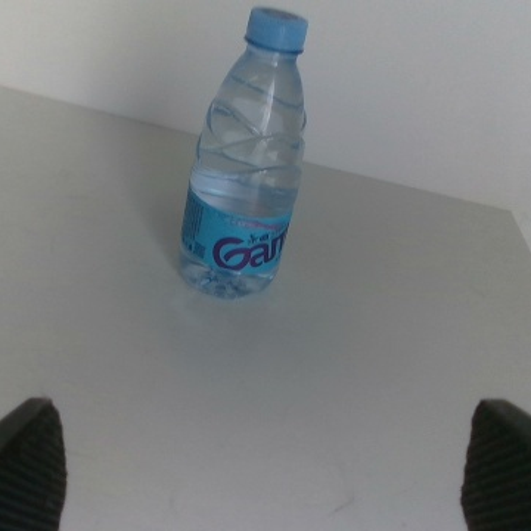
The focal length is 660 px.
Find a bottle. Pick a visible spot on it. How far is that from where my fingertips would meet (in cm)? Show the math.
Where the fingertips would meet: pixel (266, 449), depth ≈ 11.9 cm
Bottle: pixel (250, 162), depth ≈ 37.4 cm
Forward = object depth - fingertip depth = 37.4 - 11.9 = 25.5 cm
Right of the fingertips ≈ 0.7 cm
Down from the fingertips ≈ -9.2 cm
Straight-line distance = √(forward² + right² + down²) = √(25.5² + 0.7² + (-9.2)²) = 27.1 cm
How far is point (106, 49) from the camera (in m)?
0.605
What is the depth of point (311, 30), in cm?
57.3
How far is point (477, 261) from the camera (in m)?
0.538
